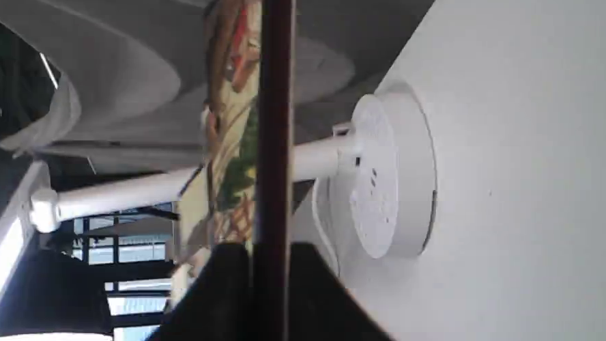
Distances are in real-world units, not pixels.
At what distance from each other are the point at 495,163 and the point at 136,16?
162.6 cm

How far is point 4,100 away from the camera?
5.402 m

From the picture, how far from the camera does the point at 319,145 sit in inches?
22.76

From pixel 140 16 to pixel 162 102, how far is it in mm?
560

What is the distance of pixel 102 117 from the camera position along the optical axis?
241.3cm

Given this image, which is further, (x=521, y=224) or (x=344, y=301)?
(x=521, y=224)

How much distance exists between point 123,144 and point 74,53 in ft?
2.458

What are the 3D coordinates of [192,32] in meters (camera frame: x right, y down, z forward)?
(-0.350, -0.438, 1.937)

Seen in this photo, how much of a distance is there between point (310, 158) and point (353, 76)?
1.721 meters

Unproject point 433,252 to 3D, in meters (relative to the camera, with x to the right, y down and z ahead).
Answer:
(0.104, 0.065, 0.510)

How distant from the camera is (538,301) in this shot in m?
0.366

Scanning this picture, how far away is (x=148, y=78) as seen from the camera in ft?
7.136

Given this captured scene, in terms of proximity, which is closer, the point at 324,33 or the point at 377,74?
the point at 324,33

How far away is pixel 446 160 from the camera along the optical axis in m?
0.476

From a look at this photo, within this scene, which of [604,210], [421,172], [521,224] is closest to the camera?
[604,210]

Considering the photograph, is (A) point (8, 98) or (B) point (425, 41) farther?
(A) point (8, 98)

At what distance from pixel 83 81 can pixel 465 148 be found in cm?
194.7

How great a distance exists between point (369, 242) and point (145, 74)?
1739 millimetres

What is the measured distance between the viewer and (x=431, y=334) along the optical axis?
20.67 inches

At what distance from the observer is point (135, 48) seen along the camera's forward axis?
1.993 metres

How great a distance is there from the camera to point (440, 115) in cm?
48.3

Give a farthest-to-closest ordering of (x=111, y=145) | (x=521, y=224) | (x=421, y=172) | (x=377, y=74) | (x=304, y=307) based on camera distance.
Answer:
(x=111, y=145), (x=377, y=74), (x=421, y=172), (x=521, y=224), (x=304, y=307)

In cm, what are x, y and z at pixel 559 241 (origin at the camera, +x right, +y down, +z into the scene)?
(13.4, 3.7, 34.0)
